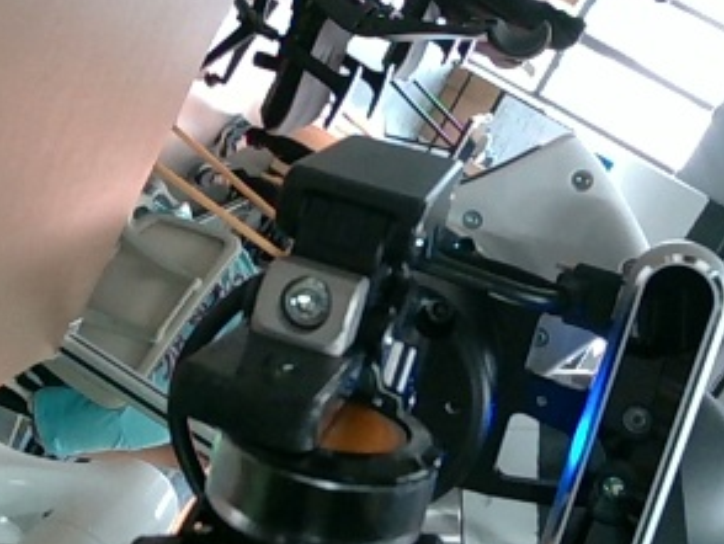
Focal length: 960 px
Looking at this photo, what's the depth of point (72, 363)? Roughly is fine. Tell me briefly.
That's 162 centimeters.

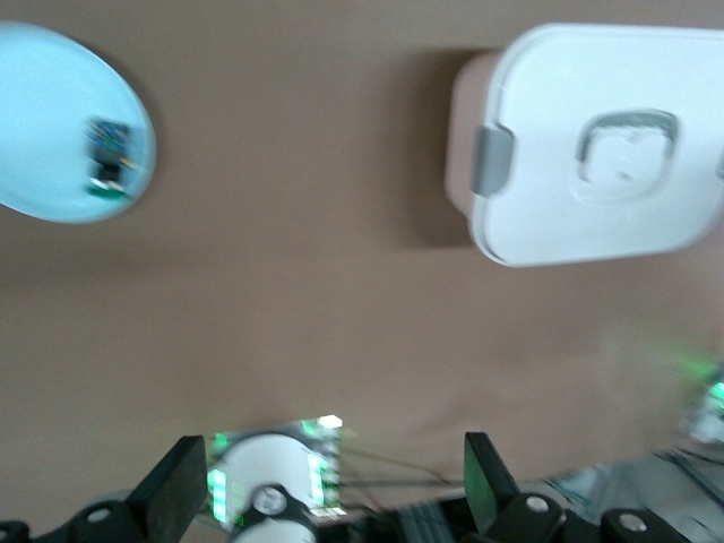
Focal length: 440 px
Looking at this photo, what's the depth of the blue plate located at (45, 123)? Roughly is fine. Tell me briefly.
That's 44 centimeters.

